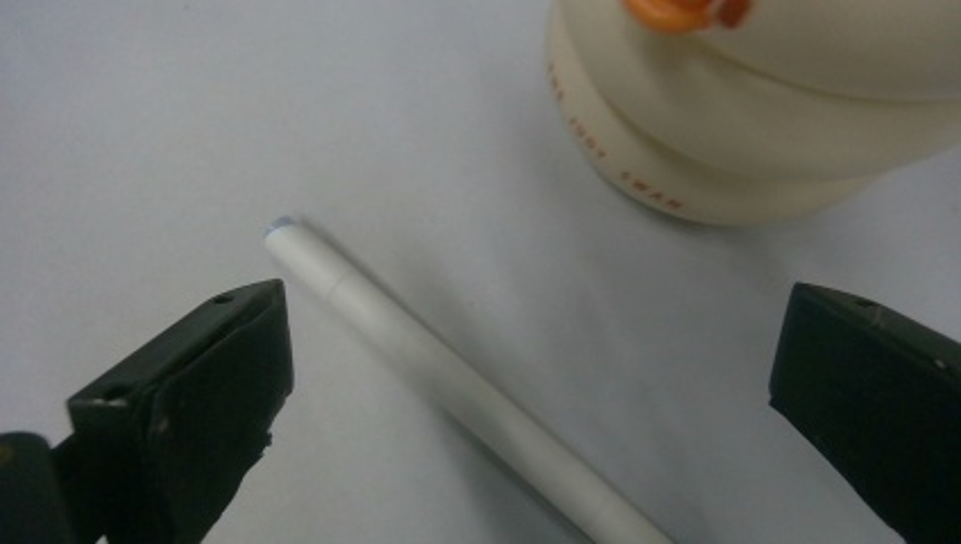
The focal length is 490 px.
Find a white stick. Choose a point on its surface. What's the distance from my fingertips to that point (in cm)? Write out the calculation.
Where the fingertips would meet: pixel (518, 309), depth ≈ 11.2 cm
White stick: pixel (558, 474), depth ≈ 12.6 cm
Forward = object depth - fingertip depth = 12.6 - 11.2 = 1.4 cm
Right of the fingertips ≈ 1.2 cm
Down from the fingertips ≈ 4.4 cm
Straight-line distance = sqrt(forward^2 + right^2 + down^2) = sqrt(1.4^2 + 1.2^2 + 4.4^2) = 4.8 cm
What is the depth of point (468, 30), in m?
0.164
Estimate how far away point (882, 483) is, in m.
0.070
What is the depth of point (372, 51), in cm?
16.5
